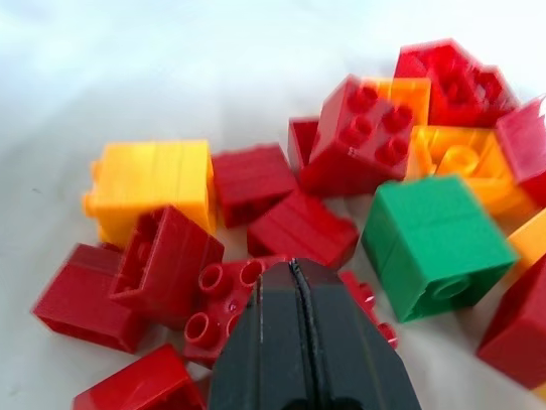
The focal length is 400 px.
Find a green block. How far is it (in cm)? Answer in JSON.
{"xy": [438, 254], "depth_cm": 11.6}
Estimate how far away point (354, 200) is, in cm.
15.8
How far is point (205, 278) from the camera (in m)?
0.12
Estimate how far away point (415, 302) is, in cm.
12.3
